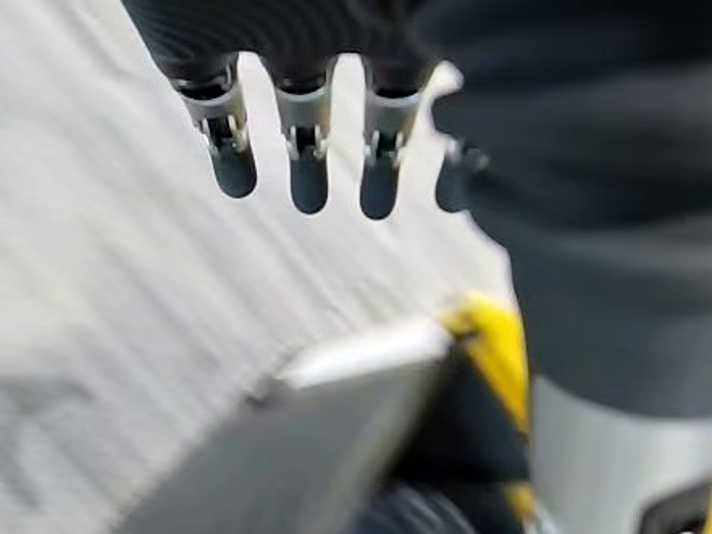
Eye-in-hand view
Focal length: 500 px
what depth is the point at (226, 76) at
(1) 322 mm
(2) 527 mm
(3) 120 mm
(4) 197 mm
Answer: 3
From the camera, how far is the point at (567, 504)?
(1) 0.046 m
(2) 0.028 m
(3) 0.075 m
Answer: 3
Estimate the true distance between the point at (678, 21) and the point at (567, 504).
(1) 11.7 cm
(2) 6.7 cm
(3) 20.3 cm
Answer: 2
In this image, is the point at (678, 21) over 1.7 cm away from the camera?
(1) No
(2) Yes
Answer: 2
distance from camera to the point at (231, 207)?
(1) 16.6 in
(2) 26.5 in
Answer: 2
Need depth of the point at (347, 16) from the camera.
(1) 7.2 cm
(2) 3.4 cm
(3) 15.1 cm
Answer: 1
